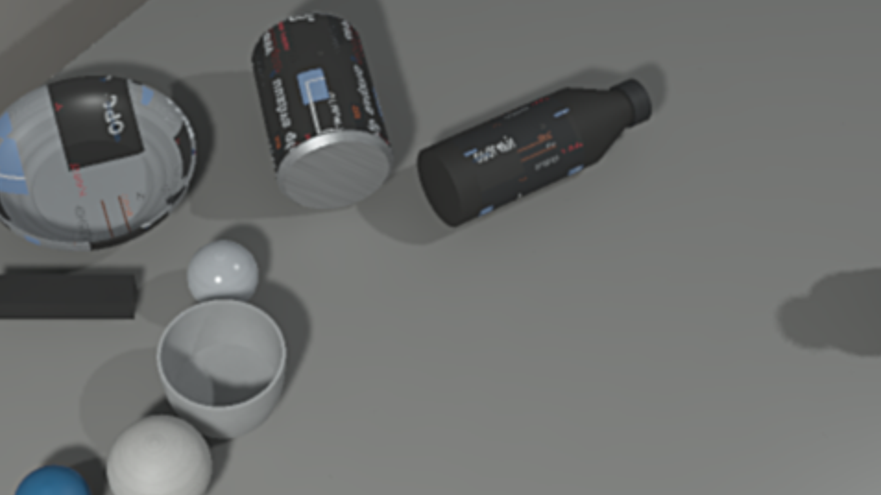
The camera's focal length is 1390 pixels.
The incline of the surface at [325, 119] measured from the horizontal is 6 degrees.
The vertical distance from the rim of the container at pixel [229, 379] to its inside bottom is 4.0 cm.
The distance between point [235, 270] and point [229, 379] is 6.4 cm.
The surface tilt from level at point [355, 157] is 90 degrees.
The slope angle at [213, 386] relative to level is 0 degrees.
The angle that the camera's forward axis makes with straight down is 36 degrees.
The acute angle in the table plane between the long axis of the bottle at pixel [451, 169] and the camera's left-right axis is 31 degrees.
